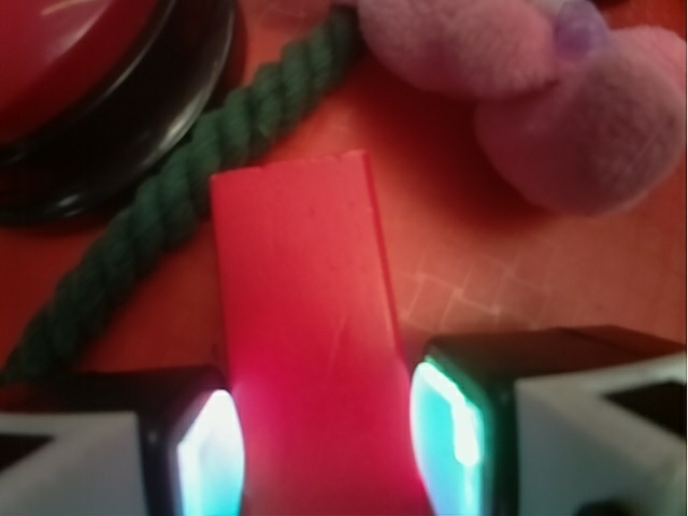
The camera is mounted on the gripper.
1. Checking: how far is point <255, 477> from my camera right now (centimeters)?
6.3 centimeters
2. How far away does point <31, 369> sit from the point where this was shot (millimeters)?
61 millimeters
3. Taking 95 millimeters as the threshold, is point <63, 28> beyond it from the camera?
no
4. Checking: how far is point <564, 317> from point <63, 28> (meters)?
0.102 meters
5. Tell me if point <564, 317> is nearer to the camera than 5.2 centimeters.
no
